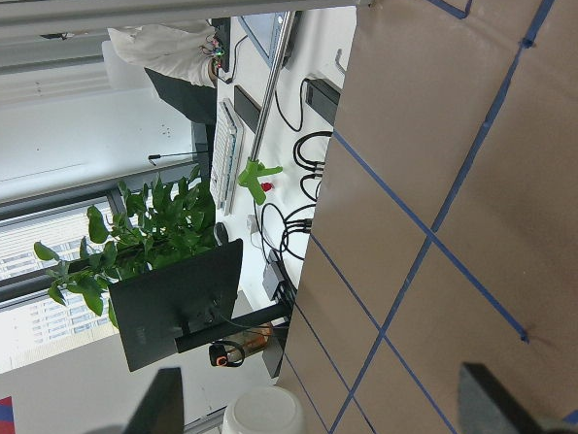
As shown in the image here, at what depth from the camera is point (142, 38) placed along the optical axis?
1.517 metres

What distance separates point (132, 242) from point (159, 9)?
9.094 feet

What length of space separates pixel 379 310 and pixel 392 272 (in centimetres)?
9.3

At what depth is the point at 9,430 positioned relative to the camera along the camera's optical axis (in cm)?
220.7

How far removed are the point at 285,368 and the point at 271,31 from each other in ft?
2.819

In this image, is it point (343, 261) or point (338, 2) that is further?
point (343, 261)

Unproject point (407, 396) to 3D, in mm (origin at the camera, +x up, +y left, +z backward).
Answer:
(-289, -190, -730)

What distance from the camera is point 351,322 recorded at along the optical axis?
0.831m

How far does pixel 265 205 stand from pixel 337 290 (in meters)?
0.467

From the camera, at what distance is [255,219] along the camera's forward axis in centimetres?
134.4

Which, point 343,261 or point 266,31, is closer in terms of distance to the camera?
point 343,261

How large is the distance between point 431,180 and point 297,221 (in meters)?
0.465

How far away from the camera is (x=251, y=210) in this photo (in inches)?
53.96

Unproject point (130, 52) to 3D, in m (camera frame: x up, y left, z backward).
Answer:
(0.571, 0.550, -1.559)

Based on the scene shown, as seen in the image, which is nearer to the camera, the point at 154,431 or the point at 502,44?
the point at 154,431

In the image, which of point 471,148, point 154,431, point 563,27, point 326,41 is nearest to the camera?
point 154,431

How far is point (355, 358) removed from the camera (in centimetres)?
85.8

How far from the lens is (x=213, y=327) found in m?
1.206

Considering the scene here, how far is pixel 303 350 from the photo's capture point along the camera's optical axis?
1084 mm

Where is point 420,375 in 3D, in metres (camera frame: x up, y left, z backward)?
(-0.238, -0.197, -0.683)

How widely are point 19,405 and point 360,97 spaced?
2.499 metres

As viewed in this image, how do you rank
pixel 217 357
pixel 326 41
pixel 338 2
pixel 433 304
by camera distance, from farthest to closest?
pixel 217 357 → pixel 326 41 → pixel 433 304 → pixel 338 2

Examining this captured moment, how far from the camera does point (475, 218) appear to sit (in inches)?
19.81
